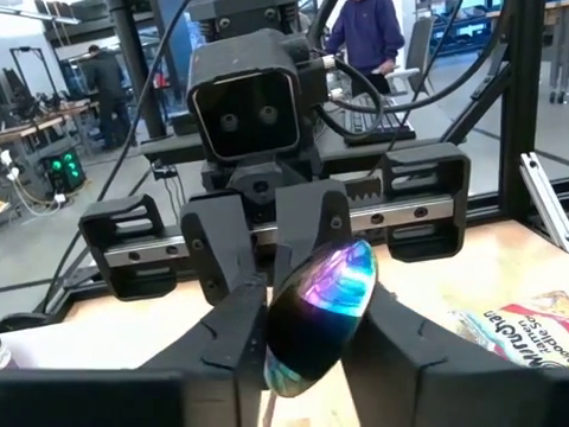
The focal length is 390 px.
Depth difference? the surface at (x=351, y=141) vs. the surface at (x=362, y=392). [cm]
79.8 centimetres.
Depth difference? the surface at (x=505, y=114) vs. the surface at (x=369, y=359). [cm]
48.5 centimetres.
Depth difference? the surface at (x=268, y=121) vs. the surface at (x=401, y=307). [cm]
9.9 centimetres.
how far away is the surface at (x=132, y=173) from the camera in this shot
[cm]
432.2 centimetres.
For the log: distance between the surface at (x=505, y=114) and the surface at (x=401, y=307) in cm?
58.5 centimetres.
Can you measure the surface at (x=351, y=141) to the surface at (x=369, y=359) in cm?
83.6 centimetres.
